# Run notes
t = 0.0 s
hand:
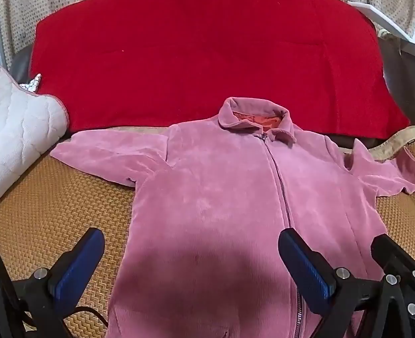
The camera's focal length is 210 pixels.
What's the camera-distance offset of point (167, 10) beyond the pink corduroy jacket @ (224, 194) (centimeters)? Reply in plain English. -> Depth difference is 15.2 centimeters.
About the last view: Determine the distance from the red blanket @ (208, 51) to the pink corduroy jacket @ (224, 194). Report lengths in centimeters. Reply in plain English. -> Just about 40.7 centimeters.
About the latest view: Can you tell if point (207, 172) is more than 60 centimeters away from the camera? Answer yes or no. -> no
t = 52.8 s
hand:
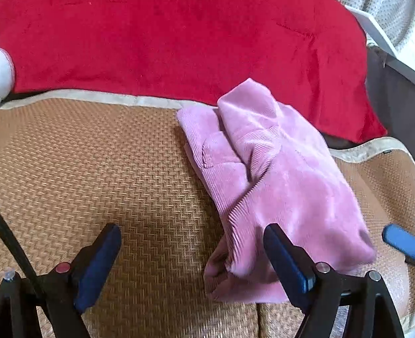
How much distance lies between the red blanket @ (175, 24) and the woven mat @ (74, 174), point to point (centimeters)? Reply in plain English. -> roughly 39.0 centimeters
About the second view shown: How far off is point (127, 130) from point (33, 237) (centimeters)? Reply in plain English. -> I get 24.4 centimeters.
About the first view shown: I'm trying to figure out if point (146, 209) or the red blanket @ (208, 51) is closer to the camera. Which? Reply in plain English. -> Point (146, 209) is the nearer one.
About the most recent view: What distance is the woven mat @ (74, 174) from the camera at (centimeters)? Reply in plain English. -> The woven mat @ (74, 174) sits about 25.0 centimeters away.
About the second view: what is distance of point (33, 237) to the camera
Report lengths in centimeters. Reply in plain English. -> It's about 16.9 centimeters away.
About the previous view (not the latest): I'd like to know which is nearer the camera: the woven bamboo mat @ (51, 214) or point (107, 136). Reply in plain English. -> the woven bamboo mat @ (51, 214)
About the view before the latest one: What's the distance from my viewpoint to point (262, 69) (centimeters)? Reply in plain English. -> The depth is 49.9 centimeters.
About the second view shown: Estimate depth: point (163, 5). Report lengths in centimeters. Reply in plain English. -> The camera is 35.9 centimeters from point (163, 5).
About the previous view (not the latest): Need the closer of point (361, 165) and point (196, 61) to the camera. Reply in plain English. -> It's point (361, 165).
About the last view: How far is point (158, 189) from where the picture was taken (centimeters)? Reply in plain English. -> Somewhere near 28.2 centimeters.
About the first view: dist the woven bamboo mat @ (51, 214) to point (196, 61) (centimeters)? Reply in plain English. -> Somewhere around 50.6 centimeters.
